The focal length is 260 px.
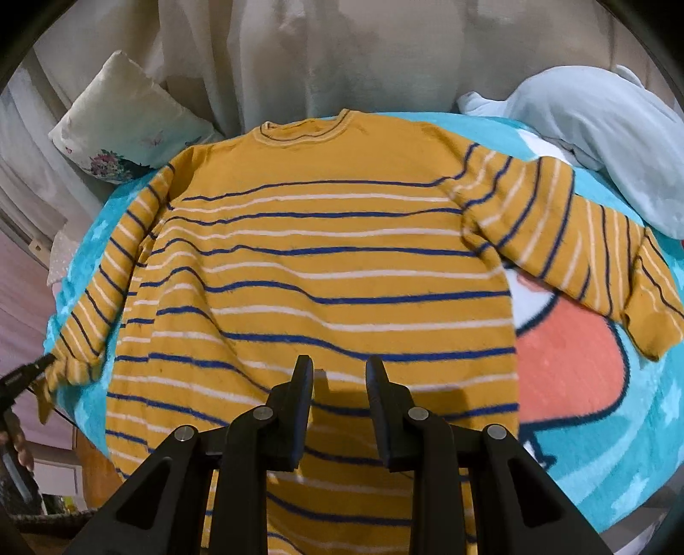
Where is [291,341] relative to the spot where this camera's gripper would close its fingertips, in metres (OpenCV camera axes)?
(-0.032, -0.005, 0.042)

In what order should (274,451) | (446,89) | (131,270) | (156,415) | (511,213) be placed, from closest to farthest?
(274,451)
(156,415)
(511,213)
(131,270)
(446,89)

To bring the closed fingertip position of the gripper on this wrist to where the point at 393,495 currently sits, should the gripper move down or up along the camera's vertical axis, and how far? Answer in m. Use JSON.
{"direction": "down", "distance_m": 0.080}

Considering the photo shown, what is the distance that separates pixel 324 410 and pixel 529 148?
370 mm

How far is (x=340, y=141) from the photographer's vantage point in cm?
26.6

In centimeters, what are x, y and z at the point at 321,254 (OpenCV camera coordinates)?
(-1.3, -3.1, 20.4)

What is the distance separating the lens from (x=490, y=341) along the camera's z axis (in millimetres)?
148

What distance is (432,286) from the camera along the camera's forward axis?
0.174 m

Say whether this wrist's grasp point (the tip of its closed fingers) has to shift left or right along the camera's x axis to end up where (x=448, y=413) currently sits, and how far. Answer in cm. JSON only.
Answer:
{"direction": "right", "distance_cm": 6.4}

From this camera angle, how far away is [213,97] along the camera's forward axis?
314mm

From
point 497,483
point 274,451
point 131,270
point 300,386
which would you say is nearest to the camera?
point 497,483

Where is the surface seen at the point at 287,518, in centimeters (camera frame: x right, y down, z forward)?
(-3.1, 13.8, 11.6)

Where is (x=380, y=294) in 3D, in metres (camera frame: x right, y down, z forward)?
(0.029, 0.000, 0.180)

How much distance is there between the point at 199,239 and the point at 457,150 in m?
0.280

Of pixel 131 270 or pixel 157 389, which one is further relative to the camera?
pixel 131 270

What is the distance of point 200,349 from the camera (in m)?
0.170

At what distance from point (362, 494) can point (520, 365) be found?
0.131 m

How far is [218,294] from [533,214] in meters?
0.279

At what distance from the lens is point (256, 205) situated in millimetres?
242

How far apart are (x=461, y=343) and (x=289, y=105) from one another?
0.425 meters

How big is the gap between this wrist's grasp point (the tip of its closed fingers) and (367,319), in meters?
0.052

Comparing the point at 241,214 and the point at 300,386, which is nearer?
the point at 300,386

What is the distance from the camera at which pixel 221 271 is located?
216mm

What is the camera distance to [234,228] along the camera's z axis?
0.773ft

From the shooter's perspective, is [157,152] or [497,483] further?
[157,152]

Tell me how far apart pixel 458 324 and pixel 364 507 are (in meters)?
0.129

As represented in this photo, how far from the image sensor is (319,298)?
0.187 meters
